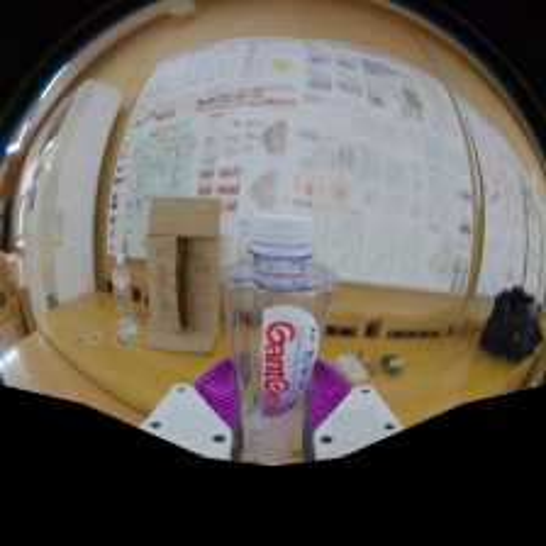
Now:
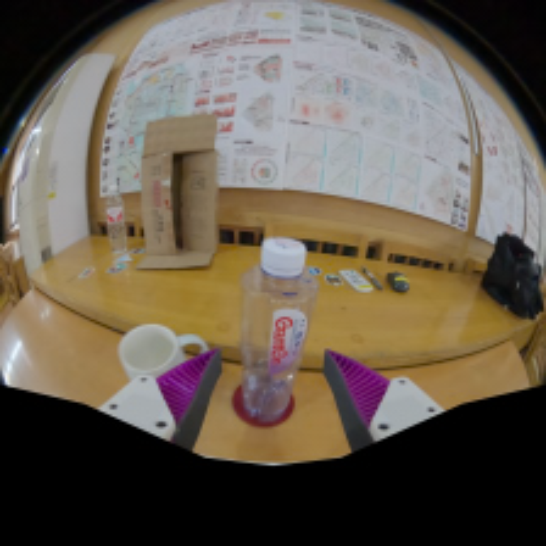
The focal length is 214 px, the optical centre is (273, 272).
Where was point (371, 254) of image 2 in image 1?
[370, 332]
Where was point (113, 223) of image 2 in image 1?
[119, 293]
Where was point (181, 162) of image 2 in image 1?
[186, 245]
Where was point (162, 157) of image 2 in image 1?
[167, 240]
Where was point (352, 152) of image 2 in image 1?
[354, 233]
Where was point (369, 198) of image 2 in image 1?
[369, 279]
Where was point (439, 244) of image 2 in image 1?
[439, 313]
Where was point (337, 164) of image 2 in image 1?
[339, 247]
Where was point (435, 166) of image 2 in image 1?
[436, 236]
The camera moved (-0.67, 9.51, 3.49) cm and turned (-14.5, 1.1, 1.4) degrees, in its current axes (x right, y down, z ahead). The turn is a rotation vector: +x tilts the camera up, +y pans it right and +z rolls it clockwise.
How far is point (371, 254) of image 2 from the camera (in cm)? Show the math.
Match in image 1: (370, 332)
Lens distortion: too large to triangulate
Depth ≈ 72.5 cm
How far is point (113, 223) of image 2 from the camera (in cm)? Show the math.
Match in image 1: (119, 293)
Lens distortion: too large to triangulate
Depth ≈ 51.4 cm
